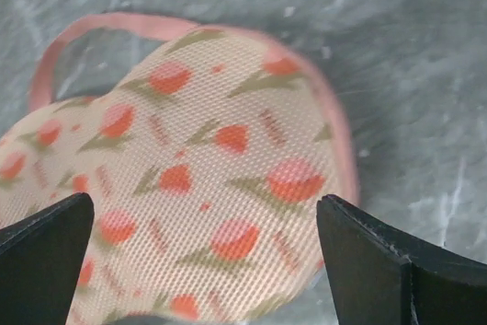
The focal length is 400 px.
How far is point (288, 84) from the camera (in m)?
0.215
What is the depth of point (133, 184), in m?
0.252
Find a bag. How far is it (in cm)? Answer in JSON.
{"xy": [205, 154], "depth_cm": 23.1}
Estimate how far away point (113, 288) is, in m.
0.258
